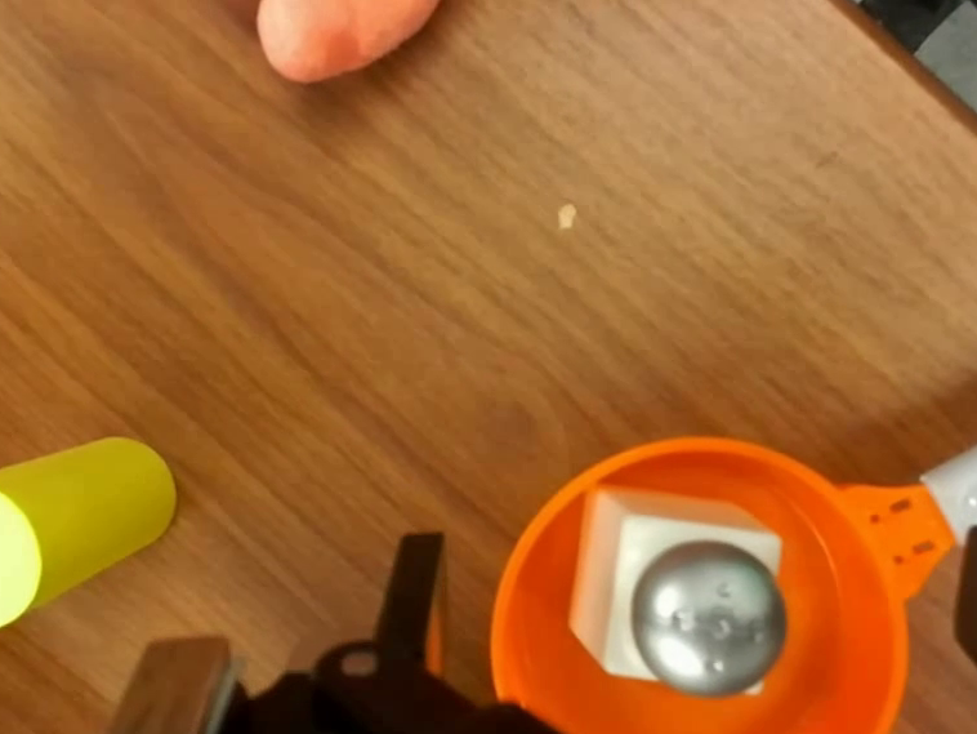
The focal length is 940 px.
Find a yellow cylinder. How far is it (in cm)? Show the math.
Position in the image: (13, 532)
Opposite edges: (21, 463), (58, 595)
Size in the image = √((58 − 21)² + (595 − 463)²) = 137 px
Physical size ≈ 3.0 cm
Distance = focal length × physical size / size in the image = 940 × 3.0 / 137 = 20.6 cm
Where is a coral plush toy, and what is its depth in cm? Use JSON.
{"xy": [328, 35], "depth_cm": 19.2}
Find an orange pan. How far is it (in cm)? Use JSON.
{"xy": [866, 535], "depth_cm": 20.2}
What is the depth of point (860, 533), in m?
0.202
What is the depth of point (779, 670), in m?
0.229
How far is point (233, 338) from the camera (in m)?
0.237
